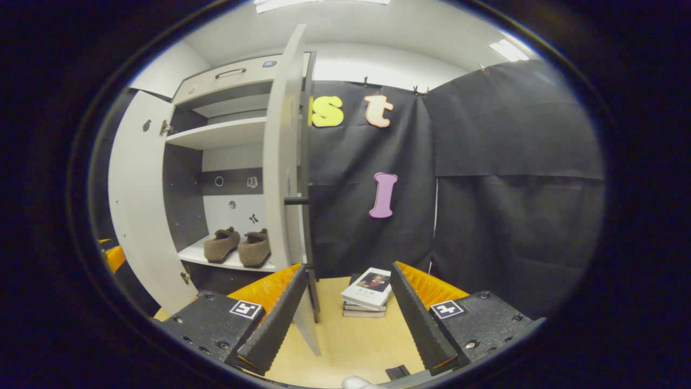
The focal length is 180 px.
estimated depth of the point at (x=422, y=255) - 1023 millimetres
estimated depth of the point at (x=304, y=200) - 187 millimetres
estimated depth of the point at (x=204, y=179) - 568 millimetres
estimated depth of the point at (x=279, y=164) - 165 millimetres
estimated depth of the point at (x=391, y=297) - 622 millimetres
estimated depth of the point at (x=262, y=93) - 430 millimetres
